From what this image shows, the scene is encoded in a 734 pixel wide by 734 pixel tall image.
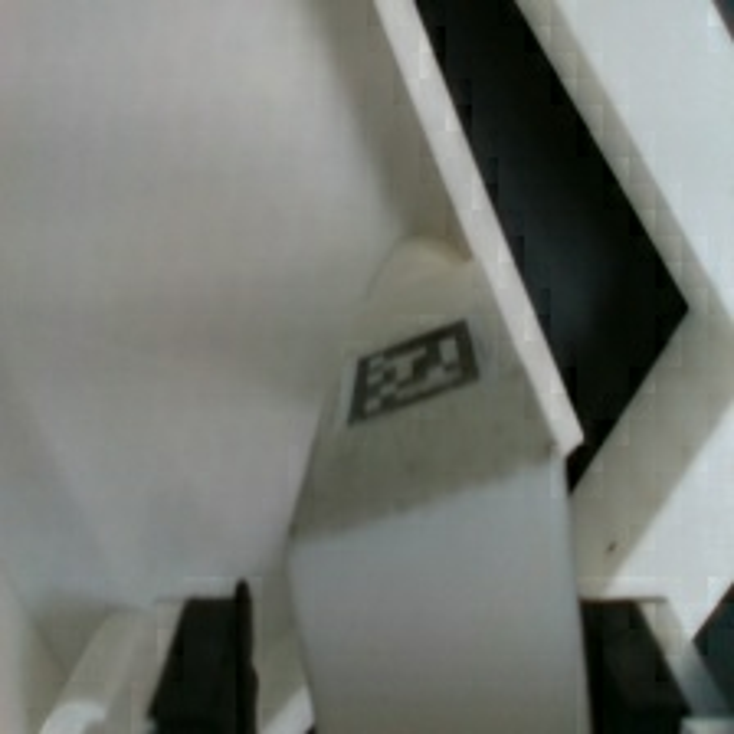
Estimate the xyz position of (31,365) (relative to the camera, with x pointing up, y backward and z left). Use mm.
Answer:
(-1, -154, 101)

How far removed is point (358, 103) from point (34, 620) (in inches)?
5.51

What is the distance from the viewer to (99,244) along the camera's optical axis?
0.147 meters

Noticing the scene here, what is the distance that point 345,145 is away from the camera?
0.138m

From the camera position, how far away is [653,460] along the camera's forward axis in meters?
0.133

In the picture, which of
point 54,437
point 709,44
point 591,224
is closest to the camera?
point 709,44

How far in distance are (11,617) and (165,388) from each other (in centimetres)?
7.2

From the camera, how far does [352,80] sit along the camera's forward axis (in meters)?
0.135

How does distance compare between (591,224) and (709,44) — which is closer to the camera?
(709,44)

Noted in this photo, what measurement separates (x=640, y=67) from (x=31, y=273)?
160 millimetres

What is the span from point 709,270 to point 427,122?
0.067 metres

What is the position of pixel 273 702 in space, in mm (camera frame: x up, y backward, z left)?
(-61, -166, 32)

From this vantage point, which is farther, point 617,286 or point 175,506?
point 175,506

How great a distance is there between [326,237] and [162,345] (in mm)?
52

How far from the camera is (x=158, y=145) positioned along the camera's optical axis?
14.2cm

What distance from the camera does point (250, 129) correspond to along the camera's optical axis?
139 millimetres

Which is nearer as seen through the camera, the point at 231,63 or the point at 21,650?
the point at 231,63

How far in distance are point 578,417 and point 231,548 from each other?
105 millimetres

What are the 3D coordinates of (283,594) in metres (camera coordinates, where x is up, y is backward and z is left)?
(-0.041, -0.160, 0.028)

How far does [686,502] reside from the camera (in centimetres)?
12.6

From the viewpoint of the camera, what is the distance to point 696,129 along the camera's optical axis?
0.354 feet

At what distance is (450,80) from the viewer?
0.133 meters

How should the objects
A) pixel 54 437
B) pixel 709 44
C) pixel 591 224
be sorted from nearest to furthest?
pixel 709 44 < pixel 591 224 < pixel 54 437
